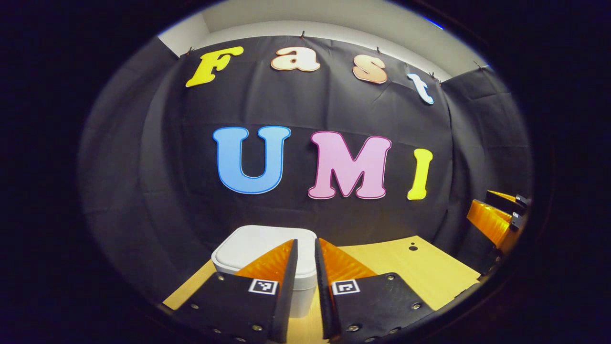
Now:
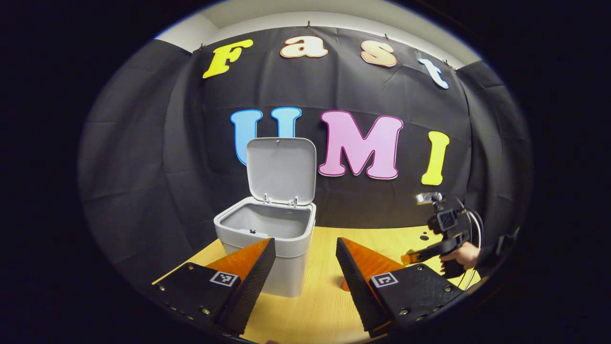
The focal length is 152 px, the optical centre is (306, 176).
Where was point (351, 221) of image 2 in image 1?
[340, 240]
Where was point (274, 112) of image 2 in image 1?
[261, 131]
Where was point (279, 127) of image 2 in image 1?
[267, 148]
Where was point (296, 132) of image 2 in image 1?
[285, 154]
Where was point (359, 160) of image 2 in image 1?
[348, 182]
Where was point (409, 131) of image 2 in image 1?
[396, 150]
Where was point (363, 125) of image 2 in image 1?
[353, 146]
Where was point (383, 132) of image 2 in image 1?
[372, 152]
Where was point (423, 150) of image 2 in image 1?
[408, 167]
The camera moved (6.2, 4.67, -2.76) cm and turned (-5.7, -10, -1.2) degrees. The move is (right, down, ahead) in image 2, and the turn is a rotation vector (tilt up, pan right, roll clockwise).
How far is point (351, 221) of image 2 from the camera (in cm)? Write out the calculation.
Match in image 1: (340, 240)
Lens distortion: too large to triangulate
Depth ≈ 72.1 cm
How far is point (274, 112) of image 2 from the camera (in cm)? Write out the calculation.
Match in image 1: (261, 131)
Lens distortion: too large to triangulate
Depth ≈ 60.2 cm
